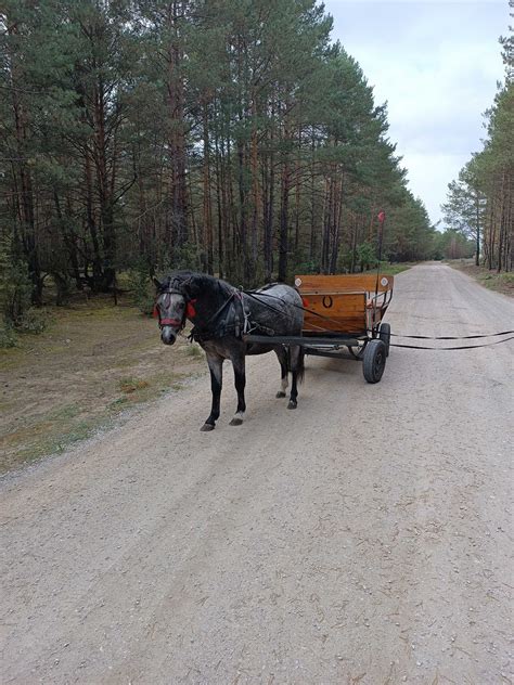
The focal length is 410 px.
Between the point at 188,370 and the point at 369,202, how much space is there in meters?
27.3

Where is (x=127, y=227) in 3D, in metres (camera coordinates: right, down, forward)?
(-6.03, -5.38, 19.20)

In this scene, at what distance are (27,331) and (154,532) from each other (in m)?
10.1

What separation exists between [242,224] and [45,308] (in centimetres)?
1176

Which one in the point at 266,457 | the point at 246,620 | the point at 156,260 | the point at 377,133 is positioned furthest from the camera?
the point at 377,133

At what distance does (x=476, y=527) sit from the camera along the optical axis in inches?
116

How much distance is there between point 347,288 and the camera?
7629mm

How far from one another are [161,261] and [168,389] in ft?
35.8

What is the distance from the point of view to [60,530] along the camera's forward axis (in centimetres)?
310

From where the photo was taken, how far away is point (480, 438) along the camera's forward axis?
4.37 m

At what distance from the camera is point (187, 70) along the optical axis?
13.9m

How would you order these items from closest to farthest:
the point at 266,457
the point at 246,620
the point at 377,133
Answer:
the point at 246,620
the point at 266,457
the point at 377,133

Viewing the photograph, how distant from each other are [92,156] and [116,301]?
23.7 ft

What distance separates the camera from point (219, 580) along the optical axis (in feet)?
8.40

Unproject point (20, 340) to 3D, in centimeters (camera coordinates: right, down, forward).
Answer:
(-600, -4, 1045)

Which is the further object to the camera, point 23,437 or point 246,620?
point 23,437

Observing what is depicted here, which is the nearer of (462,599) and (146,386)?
(462,599)

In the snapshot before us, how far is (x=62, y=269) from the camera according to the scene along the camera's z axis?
1795 cm

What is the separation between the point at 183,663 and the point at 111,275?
20.2 m

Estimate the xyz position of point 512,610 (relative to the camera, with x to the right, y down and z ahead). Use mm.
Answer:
(1397, 1468, 2256)

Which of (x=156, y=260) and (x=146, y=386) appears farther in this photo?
(x=156, y=260)

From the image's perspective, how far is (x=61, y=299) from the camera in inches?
656

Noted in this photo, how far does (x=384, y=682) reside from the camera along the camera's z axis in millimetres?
1888
